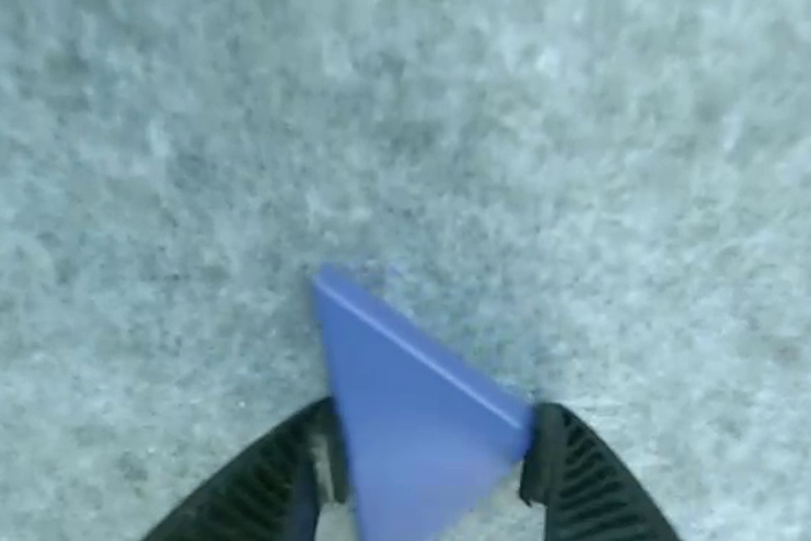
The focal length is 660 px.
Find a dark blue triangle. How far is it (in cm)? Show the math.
Position in the image: (434, 432)
Edges: (345, 429), (516, 397)
Apparent size = sqrt((516 - 345)**2 + (429 - 397)**2) = 174 px
Real size ~ 2.9 cm
Distance = focal length * real size / apparent size = 660 * 2.9 / 174 = 11.0 cm
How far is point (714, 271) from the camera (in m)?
0.108
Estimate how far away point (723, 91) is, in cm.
9.8
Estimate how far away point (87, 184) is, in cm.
10.5
